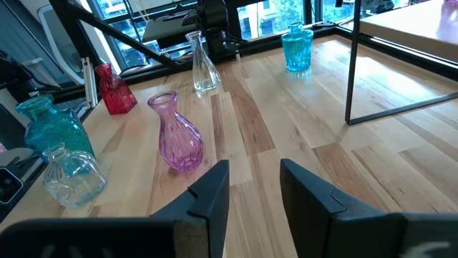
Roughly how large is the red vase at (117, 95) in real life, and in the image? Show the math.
True size ≈ 11.7 cm
Edges: (102, 64), (126, 113)
Size in pixels = √((126 - 102)² + (113 - 64)²) = 55 px
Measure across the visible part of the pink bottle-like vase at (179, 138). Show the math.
True size ≈ 11.2 cm
Edges: (166, 91), (188, 171)
Size in pixels = √((188 - 166)² + (171 - 91)²) = 83 px
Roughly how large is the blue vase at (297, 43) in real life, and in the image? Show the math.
True size ≈ 10.5 cm
Edges: (297, 22), (297, 70)
Size in pixels = 70 - 22 = 48 px
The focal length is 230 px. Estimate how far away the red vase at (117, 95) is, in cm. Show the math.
Depth = focal length × true size / size in pixels = 230 × 11.7 / 55 = 48.9 cm
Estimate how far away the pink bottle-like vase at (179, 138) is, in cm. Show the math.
Depth = focal length × true size / size in pixels = 230 × 11.2 / 83 = 31.0 cm
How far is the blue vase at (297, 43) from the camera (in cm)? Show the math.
Depth = focal length × true size / size in pixels = 230 × 10.5 / 48 = 50.3 cm
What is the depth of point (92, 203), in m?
0.322
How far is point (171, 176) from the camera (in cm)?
33.4
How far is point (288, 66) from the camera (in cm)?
55.5
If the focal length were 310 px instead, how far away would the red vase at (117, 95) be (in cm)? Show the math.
Depth = focal length × true size / size in pixels = 310 × 11.7 / 55 = 65.9 cm
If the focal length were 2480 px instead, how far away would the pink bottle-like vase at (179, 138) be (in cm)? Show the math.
Depth = focal length × true size / size in pixels = 2480 × 11.2 / 83 = 334.7 cm
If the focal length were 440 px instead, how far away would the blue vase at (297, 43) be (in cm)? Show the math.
Depth = focal length × true size / size in pixels = 440 × 10.5 / 48 = 96.2 cm
